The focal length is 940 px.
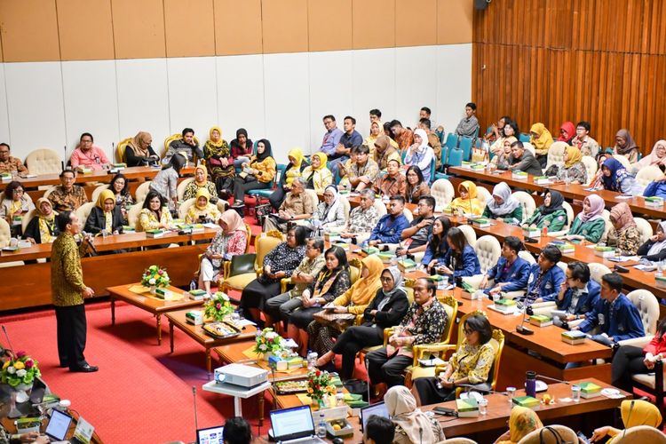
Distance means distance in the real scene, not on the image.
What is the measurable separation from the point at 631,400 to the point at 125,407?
13.2 feet

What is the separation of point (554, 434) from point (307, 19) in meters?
12.1

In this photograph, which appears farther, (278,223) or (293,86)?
(293,86)

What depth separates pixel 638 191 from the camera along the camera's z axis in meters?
11.3

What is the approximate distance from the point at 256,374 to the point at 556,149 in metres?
8.71

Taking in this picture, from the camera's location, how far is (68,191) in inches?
487

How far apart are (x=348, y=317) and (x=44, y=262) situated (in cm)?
390

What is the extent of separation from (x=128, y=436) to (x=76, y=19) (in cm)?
907

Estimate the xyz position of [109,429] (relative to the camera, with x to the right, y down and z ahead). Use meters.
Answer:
(-1.72, 1.60, 7.27)

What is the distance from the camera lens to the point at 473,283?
8.95 meters

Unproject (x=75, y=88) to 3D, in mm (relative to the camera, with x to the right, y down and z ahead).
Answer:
(-4021, -2083, 14680)

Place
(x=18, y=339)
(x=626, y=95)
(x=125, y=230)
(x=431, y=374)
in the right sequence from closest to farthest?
(x=431, y=374), (x=18, y=339), (x=125, y=230), (x=626, y=95)

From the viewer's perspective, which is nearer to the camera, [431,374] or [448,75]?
[431,374]

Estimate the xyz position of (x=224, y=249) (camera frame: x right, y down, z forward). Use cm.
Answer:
(-119, 30, 1030)

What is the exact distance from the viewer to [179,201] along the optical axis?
12719 mm

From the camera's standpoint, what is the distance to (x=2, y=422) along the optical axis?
20.2 ft

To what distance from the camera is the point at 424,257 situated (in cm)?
968

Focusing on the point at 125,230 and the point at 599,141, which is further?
the point at 599,141

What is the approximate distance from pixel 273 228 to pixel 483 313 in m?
5.18

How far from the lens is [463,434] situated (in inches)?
233

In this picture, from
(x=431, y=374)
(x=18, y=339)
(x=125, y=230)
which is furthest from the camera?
(x=125, y=230)

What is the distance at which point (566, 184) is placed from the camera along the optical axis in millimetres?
12164

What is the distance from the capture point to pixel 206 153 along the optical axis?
14906 millimetres
